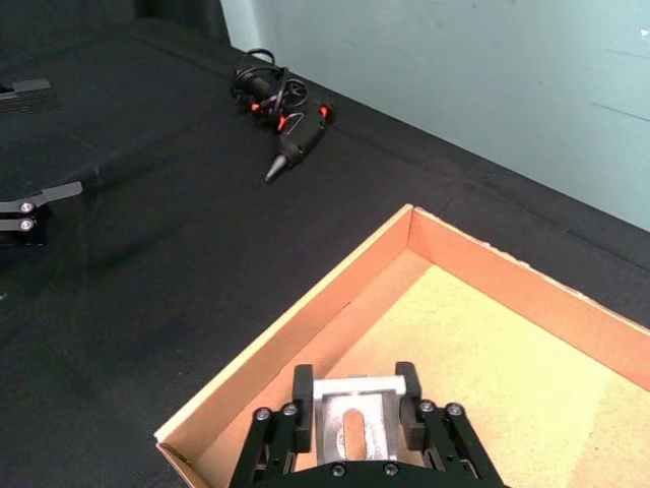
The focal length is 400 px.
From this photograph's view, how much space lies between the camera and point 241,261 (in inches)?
11.55

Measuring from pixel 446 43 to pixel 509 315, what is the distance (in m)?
0.513

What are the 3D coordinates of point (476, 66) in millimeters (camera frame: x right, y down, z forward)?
(232, -271, 603)

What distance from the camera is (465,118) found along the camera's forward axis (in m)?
0.668

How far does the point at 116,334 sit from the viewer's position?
0.254 metres

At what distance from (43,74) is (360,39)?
19.97 inches

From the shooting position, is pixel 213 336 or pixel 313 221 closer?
pixel 213 336

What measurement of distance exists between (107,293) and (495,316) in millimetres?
262

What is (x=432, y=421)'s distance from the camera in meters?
0.134

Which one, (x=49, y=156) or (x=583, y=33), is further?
(x=583, y=33)

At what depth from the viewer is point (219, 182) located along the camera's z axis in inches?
13.89

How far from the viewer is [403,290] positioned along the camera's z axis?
0.893 ft

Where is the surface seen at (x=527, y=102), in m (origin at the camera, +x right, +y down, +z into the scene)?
(0.296, -0.208, 0.578)

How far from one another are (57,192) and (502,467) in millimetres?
266

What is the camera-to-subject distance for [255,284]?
28.0cm

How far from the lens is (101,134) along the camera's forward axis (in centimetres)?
40.7

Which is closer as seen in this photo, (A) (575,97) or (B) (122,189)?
(B) (122,189)

